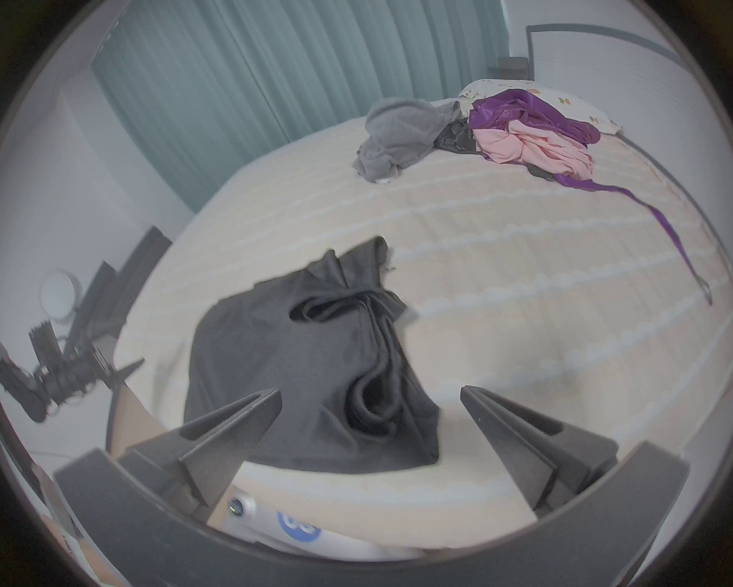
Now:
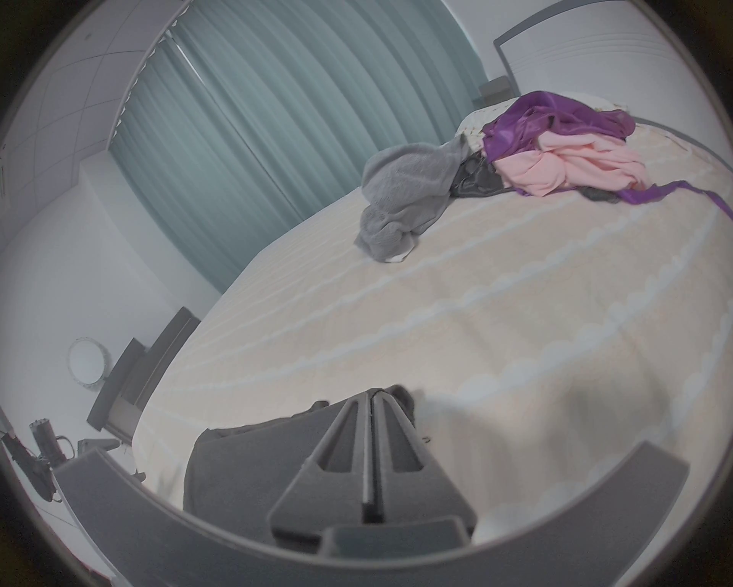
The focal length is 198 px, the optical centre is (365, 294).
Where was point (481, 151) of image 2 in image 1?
[467, 119]
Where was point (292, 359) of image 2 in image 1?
[299, 239]
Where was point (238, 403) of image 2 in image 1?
[248, 275]
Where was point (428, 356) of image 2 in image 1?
[397, 233]
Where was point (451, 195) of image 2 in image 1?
[434, 146]
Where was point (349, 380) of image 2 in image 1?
[346, 245]
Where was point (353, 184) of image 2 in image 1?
[347, 115]
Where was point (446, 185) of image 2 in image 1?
[431, 137]
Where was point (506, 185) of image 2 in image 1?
[478, 149]
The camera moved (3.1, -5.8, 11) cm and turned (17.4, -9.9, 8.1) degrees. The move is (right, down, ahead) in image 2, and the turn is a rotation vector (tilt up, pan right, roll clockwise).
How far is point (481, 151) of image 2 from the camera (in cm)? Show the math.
Same point in image 1: (467, 119)
Lens distortion: too large to triangulate
Depth ≈ 27.4 cm
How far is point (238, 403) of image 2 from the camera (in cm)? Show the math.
Same point in image 1: (248, 275)
Lens distortion: too large to triangulate
Depth ≈ 21.9 cm
